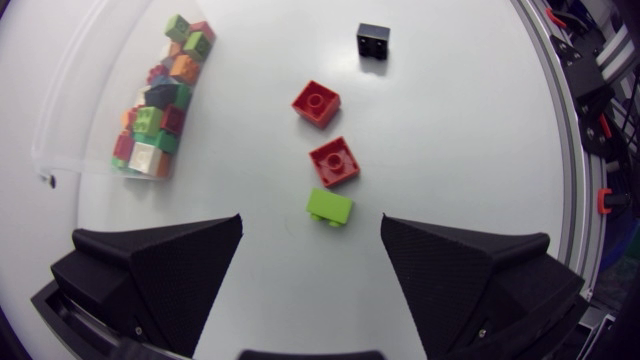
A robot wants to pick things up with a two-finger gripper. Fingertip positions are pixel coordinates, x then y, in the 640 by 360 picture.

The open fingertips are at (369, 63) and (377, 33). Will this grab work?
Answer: Yes

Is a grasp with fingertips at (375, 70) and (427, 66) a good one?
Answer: No

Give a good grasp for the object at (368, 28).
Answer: [[342, 30], [405, 68]]

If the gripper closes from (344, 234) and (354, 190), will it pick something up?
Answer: Yes

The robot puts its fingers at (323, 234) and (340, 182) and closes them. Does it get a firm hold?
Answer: Yes

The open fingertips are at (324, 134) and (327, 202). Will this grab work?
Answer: No

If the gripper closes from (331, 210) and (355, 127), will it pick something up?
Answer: No

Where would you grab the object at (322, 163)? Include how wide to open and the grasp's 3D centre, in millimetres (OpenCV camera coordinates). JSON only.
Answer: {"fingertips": [[291, 160], [383, 169]], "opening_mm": 82, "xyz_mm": [22, 2, 196]}

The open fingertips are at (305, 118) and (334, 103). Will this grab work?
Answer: No

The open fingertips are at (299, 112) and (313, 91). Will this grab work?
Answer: No

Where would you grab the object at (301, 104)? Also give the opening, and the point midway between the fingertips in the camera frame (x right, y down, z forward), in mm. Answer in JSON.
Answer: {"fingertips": [[290, 93], [349, 126]], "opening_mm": 70, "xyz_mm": [8, -52, 211]}

